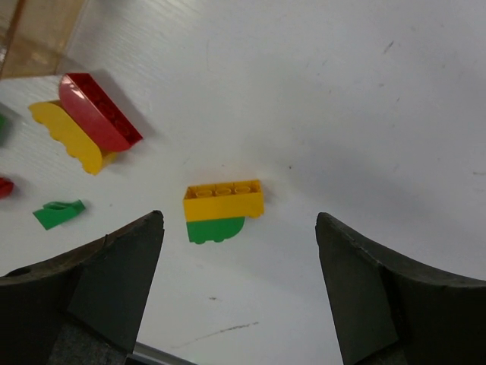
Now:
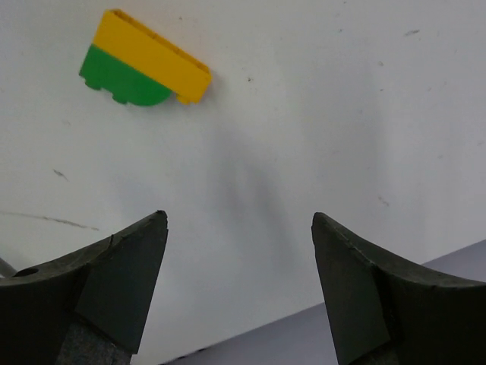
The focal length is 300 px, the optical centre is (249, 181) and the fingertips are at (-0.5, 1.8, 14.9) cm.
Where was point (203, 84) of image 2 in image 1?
[259, 199]
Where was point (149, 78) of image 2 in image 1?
[226, 219]
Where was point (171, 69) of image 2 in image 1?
[235, 205]
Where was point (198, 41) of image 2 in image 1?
[241, 170]
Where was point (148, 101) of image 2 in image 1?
[235, 231]
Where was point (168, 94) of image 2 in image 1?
[243, 220]
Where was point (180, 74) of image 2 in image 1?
[242, 204]
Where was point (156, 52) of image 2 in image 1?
[220, 202]
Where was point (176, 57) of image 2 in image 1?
[233, 196]
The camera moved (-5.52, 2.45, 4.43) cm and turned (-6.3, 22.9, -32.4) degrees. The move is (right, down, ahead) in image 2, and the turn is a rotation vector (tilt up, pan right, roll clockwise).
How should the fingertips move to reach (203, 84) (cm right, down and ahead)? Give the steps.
Same point in image 1: (259, 199)
Lens distortion: small
With the camera's turn undone = (259, 199) rotated by (6.3, -22.9, 32.4) degrees = (138, 135)
Disparity in x = 138 - 203 = -65 px
Pixels from centre = 138 - 249 = -111 px
Depth = (focal length * move right - pixels from centre * move ahead) / disparity = (300 * (-5.52) - (-111) * 4.43) / (-65) = (-1656 - (-491.73)) / (-65) = -1164.27 / (-65) = 17.9 cm
Right of the camera = (x - centre x) * depth / focal length = (203 - 249) * 17.9 / 300 = -2.7 cm
Down from the camera = (y - centre y) * depth / focal length = (84 - 181) * 17.9 / 300 = -5.8 cm
From the fingertips = (right, down, depth) - fingertips = (-2.7, -5.8, 17.9) - (-0.5, 1.8, 14.9) = (-2.2, -7.6, 3.0) cm
If I closed now, would that point be between the fingertips? no
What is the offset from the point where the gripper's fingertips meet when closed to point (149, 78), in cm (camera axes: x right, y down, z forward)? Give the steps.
Same point in image 1: (226, 219)
Lens distortion: small
With the camera's turn undone = (226, 219) rotated by (6.3, -22.9, 32.4) degrees = (91, 133)
Disparity in x = 91 - 149 = -58 px
Pixels from centre = 91 - 249 = -158 px
Depth = (focal length * move right - pixels from centre * move ahead) / disparity = (300 * (-5.52) - (-158) * 4.43) / (-58) = (-1656 - (-699.94)) / (-58) = -956.06 / (-58) = 16.5 cm
Right of the camera = (x - centre x) * depth / focal length = (149 - 249) * 16.5 / 300 = -5.5 cm
Down from the camera = (y - centre y) * depth / focal length = (78 - 181) * 16.5 / 300 = -5.7 cm
From the fingertips = (right, down, depth) - fingertips = (-5.5, -5.7, 16.5) - (-0.5, 1.8, 14.9) = (-5.0, -7.5, 1.6) cm
If I closed now, would that point be between the fingertips? no
